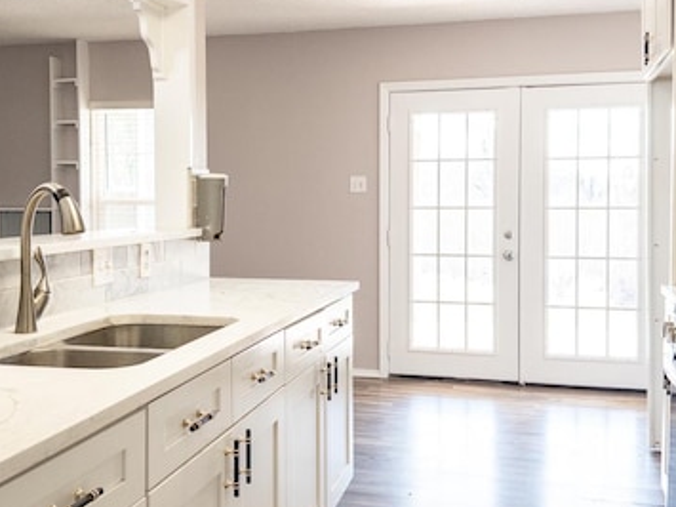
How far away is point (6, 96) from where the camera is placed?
6.04m

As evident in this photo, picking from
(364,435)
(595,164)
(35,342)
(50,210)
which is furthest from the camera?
(50,210)

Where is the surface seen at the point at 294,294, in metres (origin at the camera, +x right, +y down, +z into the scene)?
(-0.15, 0.14, 2.78)

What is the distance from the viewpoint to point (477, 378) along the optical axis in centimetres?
538

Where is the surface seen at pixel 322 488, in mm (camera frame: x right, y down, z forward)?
(-54, 790, 2747)

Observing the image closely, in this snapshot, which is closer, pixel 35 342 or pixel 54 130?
pixel 35 342

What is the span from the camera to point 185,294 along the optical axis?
2765 mm

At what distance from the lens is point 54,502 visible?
1.16 meters

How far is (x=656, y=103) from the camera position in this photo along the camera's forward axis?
3969mm

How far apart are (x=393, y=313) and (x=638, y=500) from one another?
2.35 m

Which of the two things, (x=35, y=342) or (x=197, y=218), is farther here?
(x=197, y=218)

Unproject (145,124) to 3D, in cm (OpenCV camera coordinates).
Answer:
(-144, -96, 595)

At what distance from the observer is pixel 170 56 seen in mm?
3032

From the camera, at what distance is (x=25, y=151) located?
19.7 feet

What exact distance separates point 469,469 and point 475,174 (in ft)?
7.24

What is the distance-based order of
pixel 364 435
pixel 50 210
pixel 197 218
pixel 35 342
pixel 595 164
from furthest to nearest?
1. pixel 50 210
2. pixel 595 164
3. pixel 364 435
4. pixel 197 218
5. pixel 35 342

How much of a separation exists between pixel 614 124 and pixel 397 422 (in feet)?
7.53

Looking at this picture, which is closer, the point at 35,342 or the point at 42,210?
the point at 35,342

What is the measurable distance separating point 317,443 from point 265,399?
61cm

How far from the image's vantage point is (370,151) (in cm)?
544

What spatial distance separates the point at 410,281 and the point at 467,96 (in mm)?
1267

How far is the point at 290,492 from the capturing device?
2366mm

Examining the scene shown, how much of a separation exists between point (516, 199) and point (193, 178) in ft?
9.03
